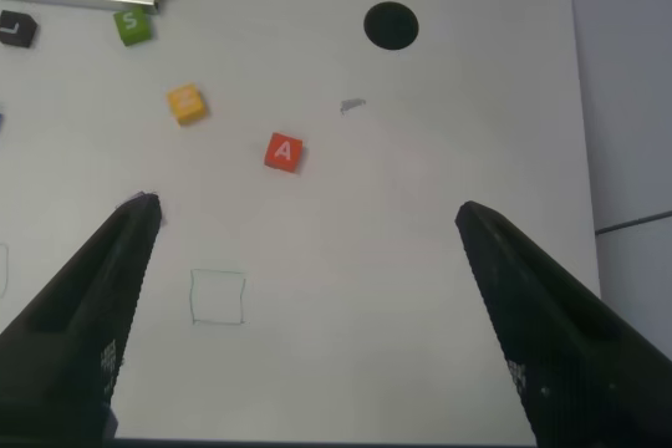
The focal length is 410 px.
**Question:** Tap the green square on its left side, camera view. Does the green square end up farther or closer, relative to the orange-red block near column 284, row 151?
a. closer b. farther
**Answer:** a

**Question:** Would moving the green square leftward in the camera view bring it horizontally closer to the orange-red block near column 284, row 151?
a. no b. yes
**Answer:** a

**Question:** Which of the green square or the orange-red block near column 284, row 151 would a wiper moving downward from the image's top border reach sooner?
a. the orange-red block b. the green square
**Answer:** b

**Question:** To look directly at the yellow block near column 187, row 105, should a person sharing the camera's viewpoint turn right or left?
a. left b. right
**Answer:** a

